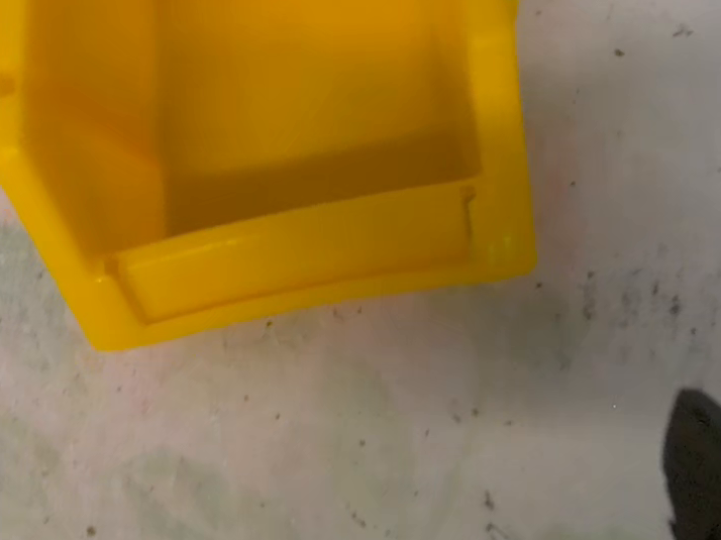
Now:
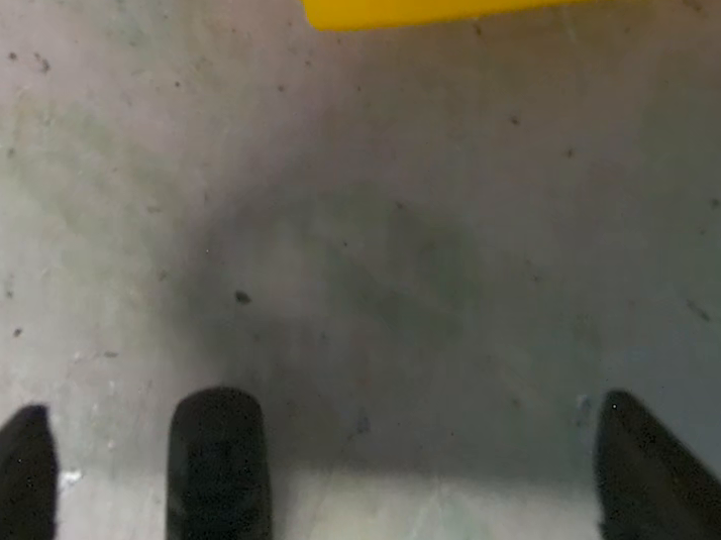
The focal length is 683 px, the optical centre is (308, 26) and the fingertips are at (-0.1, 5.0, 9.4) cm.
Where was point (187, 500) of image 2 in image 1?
out of view
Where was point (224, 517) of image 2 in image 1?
out of view
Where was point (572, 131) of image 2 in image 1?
[278, 403]
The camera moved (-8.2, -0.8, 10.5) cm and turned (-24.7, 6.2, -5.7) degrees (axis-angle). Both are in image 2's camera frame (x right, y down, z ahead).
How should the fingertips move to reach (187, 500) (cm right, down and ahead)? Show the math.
In image 1: out of view, so can't triangulate
Depth by eye ~ 10.4 cm
Right of the camera ~ -1.9 cm
Down from the camera ~ 6.8 cm
Offset = (right, down, depth) - fingertips = (-1.9, 6.8, 10.4) - (-0.1, 5.0, 9.4) = (-1.8, 1.8, 1.0) cm
Between the fingers? no
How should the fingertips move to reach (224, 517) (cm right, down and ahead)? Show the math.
In image 1: out of view, so can't triangulate
Depth by eye ~ 10.2 cm
Right of the camera ~ -1.3 cm
Down from the camera ~ 6.9 cm
Offset = (right, down, depth) - fingertips = (-1.3, 6.9, 10.2) - (-0.1, 5.0, 9.4) = (-1.2, 1.9, 0.8) cm
Between the fingers? no
